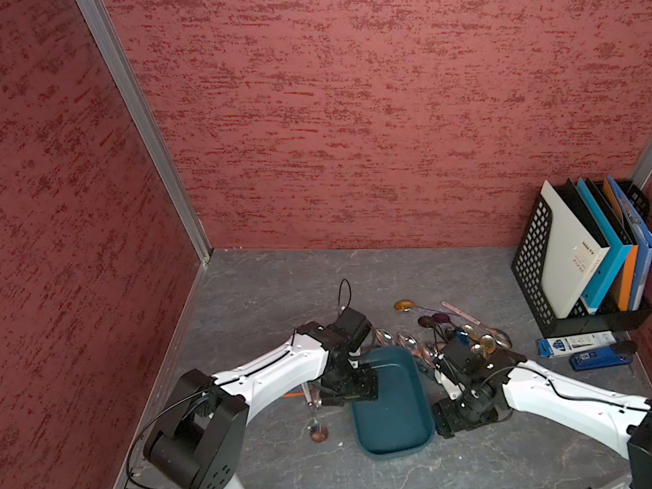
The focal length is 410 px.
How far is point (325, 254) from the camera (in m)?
1.230
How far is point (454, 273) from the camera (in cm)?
118.5
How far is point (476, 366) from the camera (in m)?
0.686
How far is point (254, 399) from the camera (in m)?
0.492
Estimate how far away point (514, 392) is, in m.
0.584
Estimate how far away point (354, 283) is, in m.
1.155
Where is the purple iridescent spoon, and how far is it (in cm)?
(438, 318), 107.7 cm
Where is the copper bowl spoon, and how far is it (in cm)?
(319, 433), 86.5 cm
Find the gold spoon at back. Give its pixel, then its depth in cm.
(407, 305), 111.3 cm
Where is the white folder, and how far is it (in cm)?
(572, 252), 87.2 cm
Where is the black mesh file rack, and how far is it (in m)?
(533, 266), 1.067 m
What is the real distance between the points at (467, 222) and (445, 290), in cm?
21.3
